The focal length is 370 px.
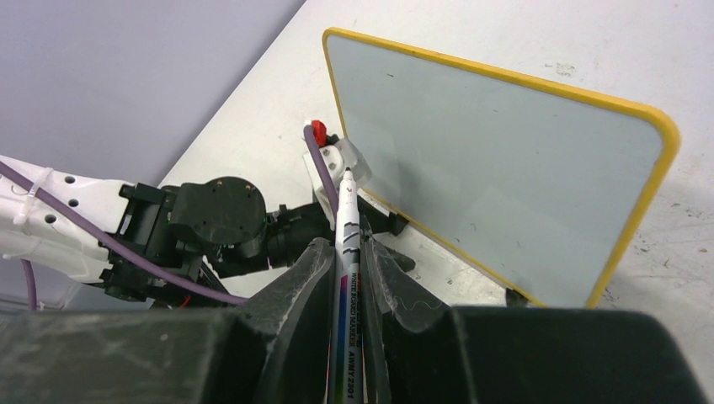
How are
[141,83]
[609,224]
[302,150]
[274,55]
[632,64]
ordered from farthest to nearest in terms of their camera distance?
[274,55] → [141,83] → [302,150] → [632,64] → [609,224]

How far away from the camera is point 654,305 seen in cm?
31.0

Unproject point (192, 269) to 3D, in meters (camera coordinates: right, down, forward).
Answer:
(-0.144, 0.061, 0.324)

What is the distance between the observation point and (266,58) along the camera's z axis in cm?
78.5

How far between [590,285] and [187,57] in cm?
76.4

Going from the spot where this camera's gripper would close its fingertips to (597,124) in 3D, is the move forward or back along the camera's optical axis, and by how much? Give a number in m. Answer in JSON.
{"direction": "forward", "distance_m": 0.050}

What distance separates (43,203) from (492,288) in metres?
0.41

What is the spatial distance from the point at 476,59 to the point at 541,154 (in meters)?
0.34

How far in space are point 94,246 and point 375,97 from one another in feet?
0.90

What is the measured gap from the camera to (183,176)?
2.410 feet

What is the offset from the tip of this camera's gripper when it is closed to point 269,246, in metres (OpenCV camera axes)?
(-0.076, 0.024, 0.192)

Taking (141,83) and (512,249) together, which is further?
(141,83)

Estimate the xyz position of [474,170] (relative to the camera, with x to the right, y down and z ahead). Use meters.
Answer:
(0.098, -0.025, 0.297)

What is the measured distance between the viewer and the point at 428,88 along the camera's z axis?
0.926 feet

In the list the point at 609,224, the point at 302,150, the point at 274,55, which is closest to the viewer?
the point at 609,224

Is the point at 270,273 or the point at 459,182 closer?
the point at 459,182

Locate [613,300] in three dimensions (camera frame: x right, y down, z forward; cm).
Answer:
(23.3, 8.9, 32.5)

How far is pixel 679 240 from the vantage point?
0.32 metres

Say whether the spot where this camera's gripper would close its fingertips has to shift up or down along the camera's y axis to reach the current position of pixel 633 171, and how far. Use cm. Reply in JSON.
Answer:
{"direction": "up", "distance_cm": 3.5}

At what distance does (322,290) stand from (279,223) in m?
0.26

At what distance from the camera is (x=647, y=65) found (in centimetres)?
40.3

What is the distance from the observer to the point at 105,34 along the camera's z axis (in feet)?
2.03

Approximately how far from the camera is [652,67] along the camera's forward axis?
1.310 feet

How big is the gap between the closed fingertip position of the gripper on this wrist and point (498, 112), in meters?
0.16

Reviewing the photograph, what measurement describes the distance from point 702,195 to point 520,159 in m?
0.21

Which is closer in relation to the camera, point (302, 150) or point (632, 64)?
point (632, 64)

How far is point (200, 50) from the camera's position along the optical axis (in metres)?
0.73
